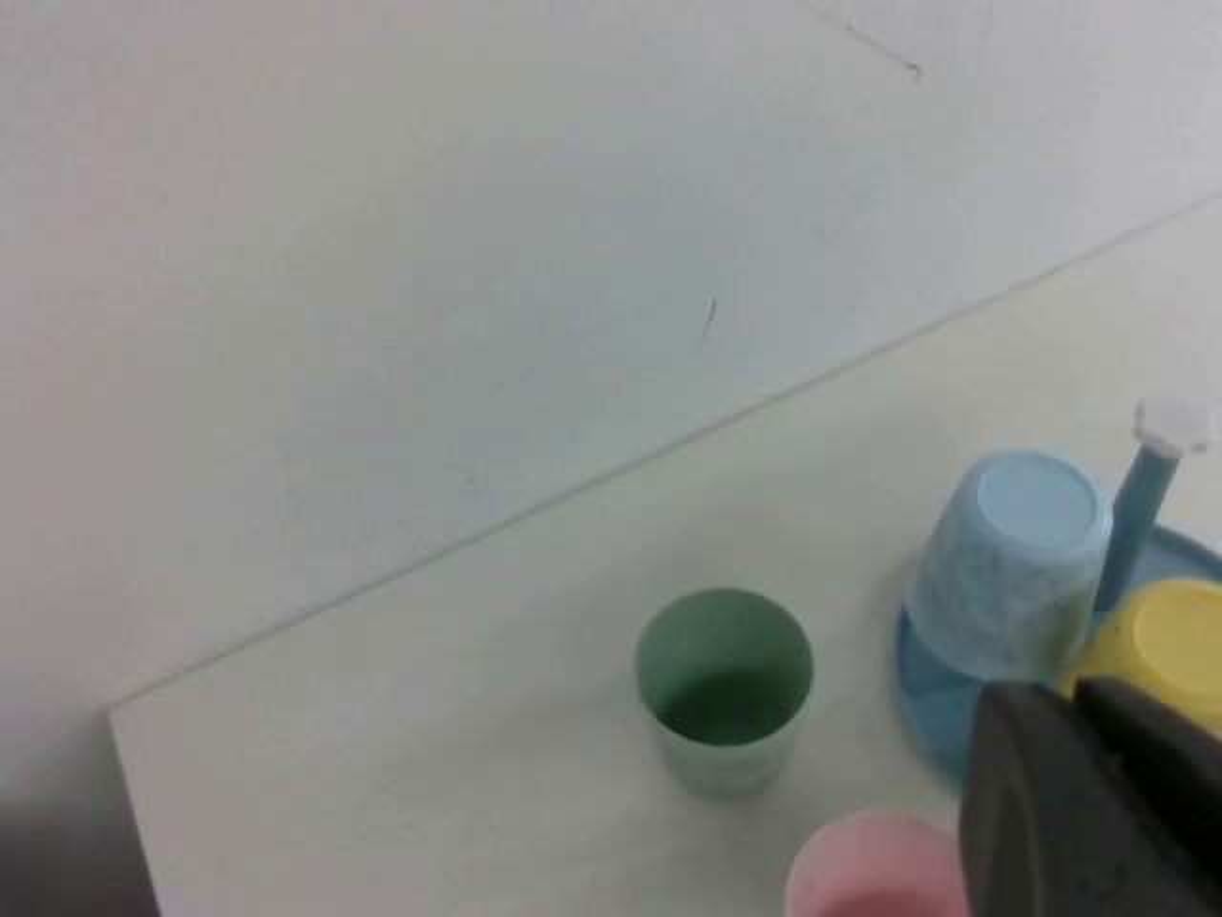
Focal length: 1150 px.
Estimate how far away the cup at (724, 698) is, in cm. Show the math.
True size ≈ 9.8 cm
Endpoints: (724, 589), (724, 797)
Size in the image = 797 - 589 = 208 px
Distance from the camera = focal length * true size / size in the image = 1150 * 9.8 / 208 = 54.2 cm
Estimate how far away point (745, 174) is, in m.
0.565
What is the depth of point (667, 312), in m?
0.608
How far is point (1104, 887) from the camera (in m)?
0.075
